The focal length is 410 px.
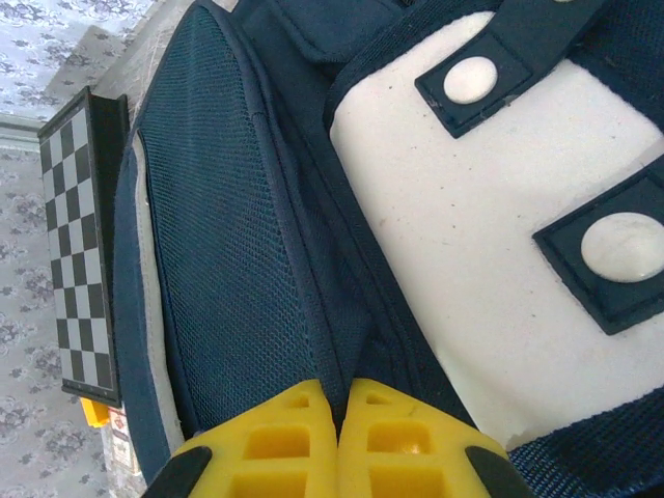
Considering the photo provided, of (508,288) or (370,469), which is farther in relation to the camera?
(508,288)

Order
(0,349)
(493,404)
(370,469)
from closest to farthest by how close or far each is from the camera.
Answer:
(370,469) < (493,404) < (0,349)

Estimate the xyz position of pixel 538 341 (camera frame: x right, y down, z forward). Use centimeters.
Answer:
(4.8, 2.1, 9.3)

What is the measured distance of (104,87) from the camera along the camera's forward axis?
52.9 centimetres

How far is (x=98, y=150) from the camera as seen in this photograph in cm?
45.1

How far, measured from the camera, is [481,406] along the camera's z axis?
0.103 metres

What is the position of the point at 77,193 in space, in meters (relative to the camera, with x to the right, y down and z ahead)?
(-0.306, -0.067, 0.480)

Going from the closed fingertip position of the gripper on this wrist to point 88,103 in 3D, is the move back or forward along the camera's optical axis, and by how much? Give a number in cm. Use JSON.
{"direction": "forward", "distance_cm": 35.8}

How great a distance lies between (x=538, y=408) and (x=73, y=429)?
697 mm

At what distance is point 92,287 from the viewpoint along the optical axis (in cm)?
46.5

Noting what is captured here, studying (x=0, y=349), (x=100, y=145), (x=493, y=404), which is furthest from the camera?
(x=0, y=349)

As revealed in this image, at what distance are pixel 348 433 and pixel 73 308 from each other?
21.68 inches

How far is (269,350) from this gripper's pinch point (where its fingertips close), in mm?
22

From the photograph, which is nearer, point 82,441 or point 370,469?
point 370,469

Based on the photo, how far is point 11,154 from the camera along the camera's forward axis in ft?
1.999

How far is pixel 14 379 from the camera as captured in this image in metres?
0.554

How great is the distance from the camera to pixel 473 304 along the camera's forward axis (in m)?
0.104

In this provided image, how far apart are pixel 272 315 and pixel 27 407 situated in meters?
0.646

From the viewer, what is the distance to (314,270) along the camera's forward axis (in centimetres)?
9.8

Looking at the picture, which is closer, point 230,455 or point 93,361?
point 230,455

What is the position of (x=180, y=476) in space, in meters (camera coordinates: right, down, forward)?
(-0.022, 0.032, 0.057)

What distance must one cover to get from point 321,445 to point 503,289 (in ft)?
0.197

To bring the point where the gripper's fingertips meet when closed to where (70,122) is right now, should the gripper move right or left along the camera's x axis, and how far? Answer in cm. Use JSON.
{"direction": "left", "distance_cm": 31.8}

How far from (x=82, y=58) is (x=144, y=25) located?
0.358 feet

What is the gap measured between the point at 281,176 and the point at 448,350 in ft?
0.211

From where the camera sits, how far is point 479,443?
0.064 meters

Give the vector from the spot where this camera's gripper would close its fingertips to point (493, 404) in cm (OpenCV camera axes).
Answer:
(3.9, 0.3, 0.8)
